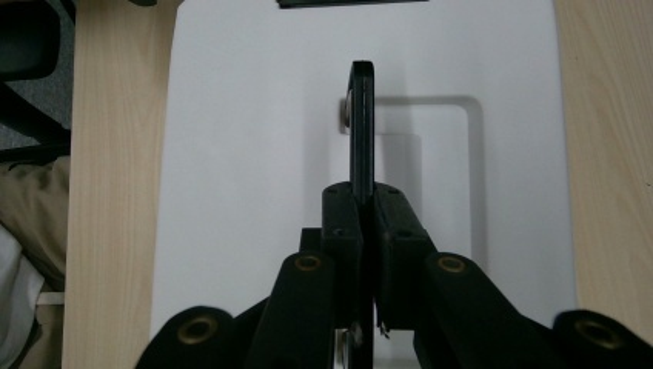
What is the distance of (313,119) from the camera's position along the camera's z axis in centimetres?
13.8

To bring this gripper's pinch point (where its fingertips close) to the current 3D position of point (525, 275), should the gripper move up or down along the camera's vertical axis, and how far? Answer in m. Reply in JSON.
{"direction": "down", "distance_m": 0.025}

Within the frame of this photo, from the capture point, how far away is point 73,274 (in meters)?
0.290

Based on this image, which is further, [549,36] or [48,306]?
[48,306]

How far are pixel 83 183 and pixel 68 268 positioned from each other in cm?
7.5

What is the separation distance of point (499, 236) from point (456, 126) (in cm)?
4.5

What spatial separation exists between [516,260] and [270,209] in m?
0.096

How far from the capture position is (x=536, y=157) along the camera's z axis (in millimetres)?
126

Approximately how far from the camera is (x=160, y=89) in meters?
0.314

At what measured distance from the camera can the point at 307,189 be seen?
13.6 cm

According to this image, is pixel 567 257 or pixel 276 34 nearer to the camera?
pixel 567 257

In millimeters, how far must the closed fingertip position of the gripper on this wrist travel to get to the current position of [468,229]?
49

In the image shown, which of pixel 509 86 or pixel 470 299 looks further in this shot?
pixel 509 86

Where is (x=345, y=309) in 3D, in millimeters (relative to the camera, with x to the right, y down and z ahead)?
(5, 29, 77)

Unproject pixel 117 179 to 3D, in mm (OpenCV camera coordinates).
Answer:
(-188, -6, 302)

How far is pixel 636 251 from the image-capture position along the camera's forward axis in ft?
0.933

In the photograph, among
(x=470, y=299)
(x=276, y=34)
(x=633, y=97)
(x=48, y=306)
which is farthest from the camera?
(x=48, y=306)

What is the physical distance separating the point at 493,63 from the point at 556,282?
0.282 feet

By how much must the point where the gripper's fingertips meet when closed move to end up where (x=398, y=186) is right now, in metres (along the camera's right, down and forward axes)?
(0.020, -0.008, 0.020)

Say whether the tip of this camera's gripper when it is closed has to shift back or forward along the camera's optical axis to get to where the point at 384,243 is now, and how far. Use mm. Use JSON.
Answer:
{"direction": "back", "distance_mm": 34}

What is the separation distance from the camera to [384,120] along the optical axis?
13.5 cm

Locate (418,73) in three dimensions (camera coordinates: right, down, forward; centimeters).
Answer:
(3.8, -4.6, 13.5)

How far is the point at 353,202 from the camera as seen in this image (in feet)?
0.305

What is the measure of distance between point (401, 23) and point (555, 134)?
0.244 ft

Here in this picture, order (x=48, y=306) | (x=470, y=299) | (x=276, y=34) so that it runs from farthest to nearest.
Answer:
(x=48, y=306) > (x=276, y=34) > (x=470, y=299)

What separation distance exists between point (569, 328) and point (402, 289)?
0.101ft

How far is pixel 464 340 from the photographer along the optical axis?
5.2 cm
